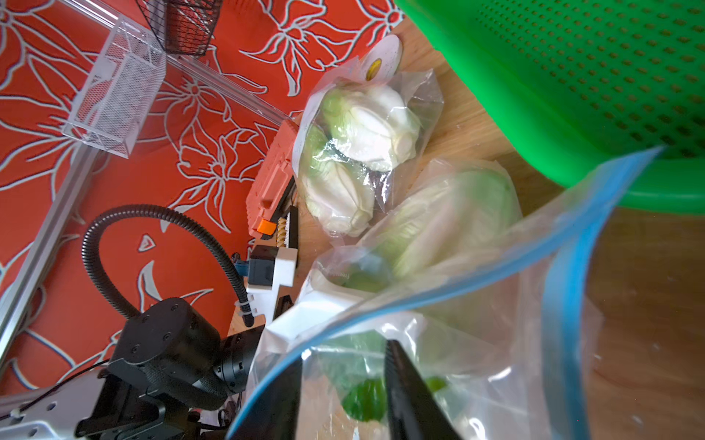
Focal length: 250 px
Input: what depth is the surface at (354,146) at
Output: 287 mm
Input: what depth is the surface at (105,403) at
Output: 239 mm
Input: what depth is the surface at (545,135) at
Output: 116 mm
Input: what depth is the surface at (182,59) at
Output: 700 mm
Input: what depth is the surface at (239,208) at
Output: 780 mm
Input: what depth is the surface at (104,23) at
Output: 613 mm
